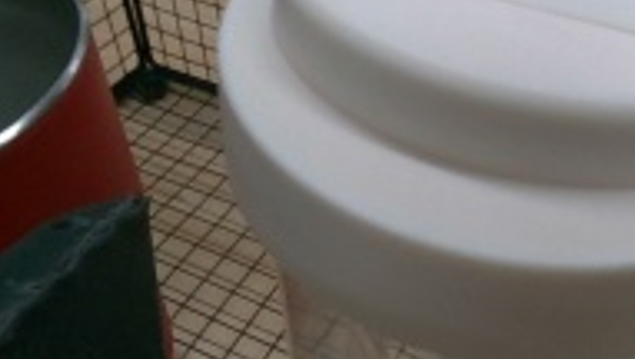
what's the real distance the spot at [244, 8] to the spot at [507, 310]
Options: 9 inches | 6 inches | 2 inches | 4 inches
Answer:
2 inches
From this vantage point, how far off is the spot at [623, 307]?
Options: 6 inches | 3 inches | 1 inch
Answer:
3 inches
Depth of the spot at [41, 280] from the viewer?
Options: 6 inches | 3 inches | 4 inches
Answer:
3 inches
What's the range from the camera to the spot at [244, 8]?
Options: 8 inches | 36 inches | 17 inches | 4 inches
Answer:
4 inches
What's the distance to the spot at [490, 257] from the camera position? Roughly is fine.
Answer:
3 inches
